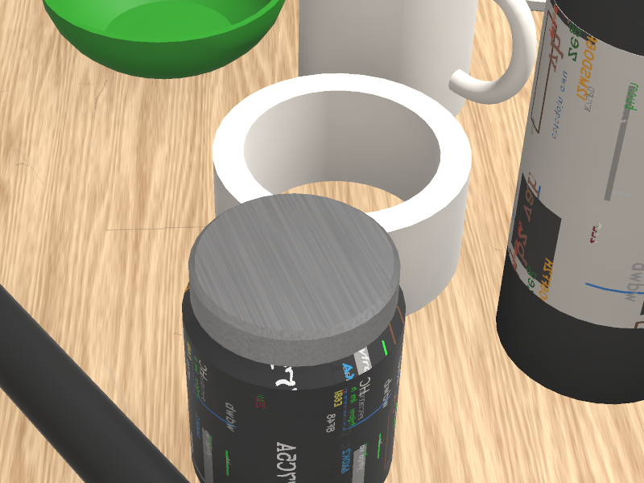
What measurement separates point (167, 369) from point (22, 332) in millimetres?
56

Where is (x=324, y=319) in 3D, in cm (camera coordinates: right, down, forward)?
(0.1, 2.2, 38.4)

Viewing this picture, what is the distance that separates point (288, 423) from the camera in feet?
1.314

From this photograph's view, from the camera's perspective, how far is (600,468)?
466mm

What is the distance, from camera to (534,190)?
1.478ft

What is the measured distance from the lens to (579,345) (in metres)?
0.471

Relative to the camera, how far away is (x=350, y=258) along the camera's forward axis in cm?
40.3

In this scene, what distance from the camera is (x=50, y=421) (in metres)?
0.450

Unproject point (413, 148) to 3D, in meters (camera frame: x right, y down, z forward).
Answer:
(0.037, -0.038, 0.546)

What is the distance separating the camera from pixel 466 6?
22.49 inches

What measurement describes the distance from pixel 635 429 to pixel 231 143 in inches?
7.27

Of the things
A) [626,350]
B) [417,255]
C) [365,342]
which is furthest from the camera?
[417,255]

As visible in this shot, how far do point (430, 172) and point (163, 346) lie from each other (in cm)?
12.8

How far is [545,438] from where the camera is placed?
0.475 metres

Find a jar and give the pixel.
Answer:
(293, 344)

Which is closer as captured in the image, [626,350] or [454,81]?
[626,350]

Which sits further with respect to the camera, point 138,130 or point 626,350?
point 138,130

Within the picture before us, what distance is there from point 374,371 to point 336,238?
0.138ft
